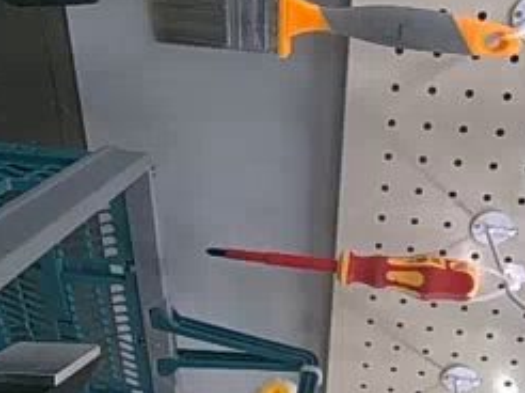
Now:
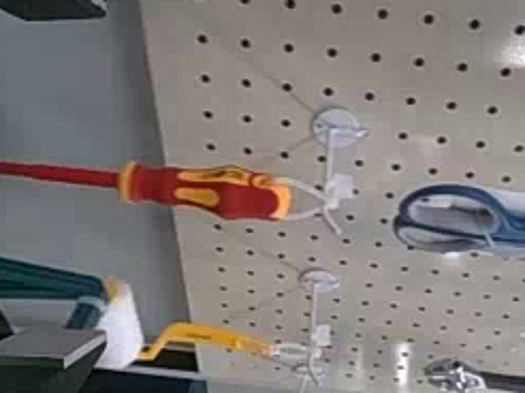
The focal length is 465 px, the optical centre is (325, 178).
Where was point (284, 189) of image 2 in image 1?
[476, 272]
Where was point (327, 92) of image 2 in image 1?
[486, 198]
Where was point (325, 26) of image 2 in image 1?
[489, 146]
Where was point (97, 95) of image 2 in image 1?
[280, 203]
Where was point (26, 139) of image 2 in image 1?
[209, 241]
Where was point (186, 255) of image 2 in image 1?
[335, 350]
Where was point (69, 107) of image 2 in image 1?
[253, 214]
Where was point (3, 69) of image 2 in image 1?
[208, 183]
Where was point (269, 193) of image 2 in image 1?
[466, 275]
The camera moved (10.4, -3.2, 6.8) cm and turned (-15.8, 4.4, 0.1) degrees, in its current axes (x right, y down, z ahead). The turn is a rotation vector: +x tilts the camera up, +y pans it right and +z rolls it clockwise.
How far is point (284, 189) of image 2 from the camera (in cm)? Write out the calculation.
Match in image 1: (476, 272)
Lens distortion: small
Without the rotation = (476, 272) rotated by (15.8, -4.4, -0.1) degrees = (435, 142)
Parallax in x = 435 - 284 = 151 px
Pixels from centre = 435 - 325 = 110 px
Depth = (focal length · move right - pixels from centre · move ahead) / parallax = (465 · 10.4 - 110 · 6.8) / 151 = (4836 - 748) / 151 = 4088 / 151 = 27.1 cm
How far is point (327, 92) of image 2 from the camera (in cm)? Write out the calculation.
Match in image 1: (486, 198)
Lens distortion: small
Without the rotation = (486, 198) rotated by (15.8, -4.4, -0.1) degrees = (450, 69)
Parallax in x = 450 - 327 = 123 px
Pixels from centre = 450 - 325 = 125 px
Depth = (focal length · move right - pixels from centre · move ahead) / parallax = (465 · 10.4 - 125 · 6.8) / 123 = (4836 - 850) / 123 = 3986 / 123 = 32.4 cm
